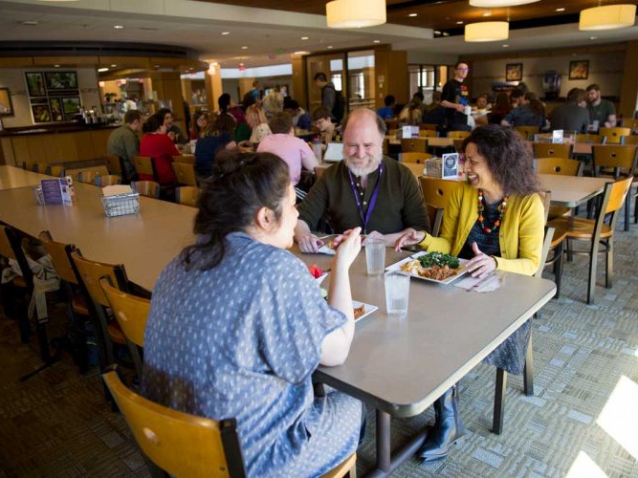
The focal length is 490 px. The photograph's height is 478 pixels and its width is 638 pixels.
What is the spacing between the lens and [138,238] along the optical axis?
252cm

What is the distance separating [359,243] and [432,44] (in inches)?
467

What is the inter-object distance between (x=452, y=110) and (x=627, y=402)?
5.41m

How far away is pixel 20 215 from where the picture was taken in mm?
3169

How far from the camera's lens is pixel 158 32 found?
825cm

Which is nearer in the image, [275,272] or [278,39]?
[275,272]

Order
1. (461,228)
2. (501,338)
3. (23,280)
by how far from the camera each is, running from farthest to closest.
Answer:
1. (23,280)
2. (461,228)
3. (501,338)

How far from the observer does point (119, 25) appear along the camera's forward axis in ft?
24.2

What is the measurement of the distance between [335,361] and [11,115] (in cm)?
1227

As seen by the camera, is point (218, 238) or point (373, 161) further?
point (373, 161)

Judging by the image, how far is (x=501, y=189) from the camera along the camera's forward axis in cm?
204

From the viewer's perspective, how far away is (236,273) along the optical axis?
1045mm

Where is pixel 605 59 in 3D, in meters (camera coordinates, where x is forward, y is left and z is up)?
(13.77, -8.09, 5.06)

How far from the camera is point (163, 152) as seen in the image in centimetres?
542

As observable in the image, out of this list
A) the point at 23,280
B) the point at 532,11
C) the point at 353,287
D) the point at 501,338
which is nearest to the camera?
the point at 501,338

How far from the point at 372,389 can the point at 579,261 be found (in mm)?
3461

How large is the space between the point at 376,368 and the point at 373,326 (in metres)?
0.22

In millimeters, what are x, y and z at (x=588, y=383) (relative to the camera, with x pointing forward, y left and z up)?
(2367, -1308, -703)

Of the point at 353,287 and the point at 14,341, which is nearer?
the point at 353,287

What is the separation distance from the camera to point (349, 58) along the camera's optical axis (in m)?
12.6

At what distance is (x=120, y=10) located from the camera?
614 centimetres

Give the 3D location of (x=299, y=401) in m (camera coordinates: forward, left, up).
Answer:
(1.15, 0.04, -0.38)

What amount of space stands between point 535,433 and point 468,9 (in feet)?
25.8
